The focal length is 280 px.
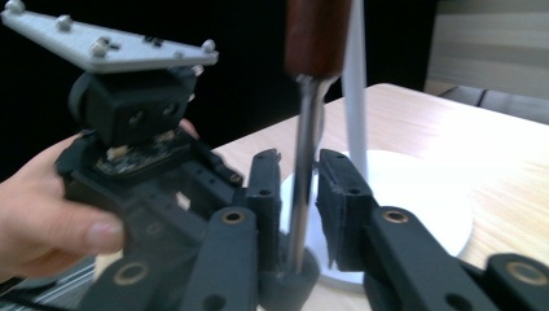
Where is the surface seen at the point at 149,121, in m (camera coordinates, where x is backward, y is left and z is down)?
(-0.127, 0.056, -0.016)

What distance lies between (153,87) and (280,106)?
2.638 feet

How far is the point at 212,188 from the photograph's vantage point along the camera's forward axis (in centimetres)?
14.2

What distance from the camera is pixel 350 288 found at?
0.238 meters

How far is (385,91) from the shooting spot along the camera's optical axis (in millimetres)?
571

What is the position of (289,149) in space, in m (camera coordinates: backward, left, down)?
(-0.456, -0.026, -0.010)

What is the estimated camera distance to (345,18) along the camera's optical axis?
0.069m

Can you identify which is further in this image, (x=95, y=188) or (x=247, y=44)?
(x=247, y=44)

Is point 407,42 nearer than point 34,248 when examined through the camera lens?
No

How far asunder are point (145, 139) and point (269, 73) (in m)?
0.756

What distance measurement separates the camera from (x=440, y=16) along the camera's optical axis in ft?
4.272

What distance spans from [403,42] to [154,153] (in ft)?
3.842

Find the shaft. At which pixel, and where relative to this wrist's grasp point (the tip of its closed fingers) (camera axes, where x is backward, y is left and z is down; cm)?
(304, 141), offset (3.0, 0.0, -1.2)

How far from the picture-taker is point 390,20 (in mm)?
1005

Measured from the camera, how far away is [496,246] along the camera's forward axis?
0.245m

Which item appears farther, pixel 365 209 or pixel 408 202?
pixel 408 202

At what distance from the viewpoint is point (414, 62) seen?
3.751ft

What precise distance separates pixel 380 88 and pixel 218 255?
23.70 inches
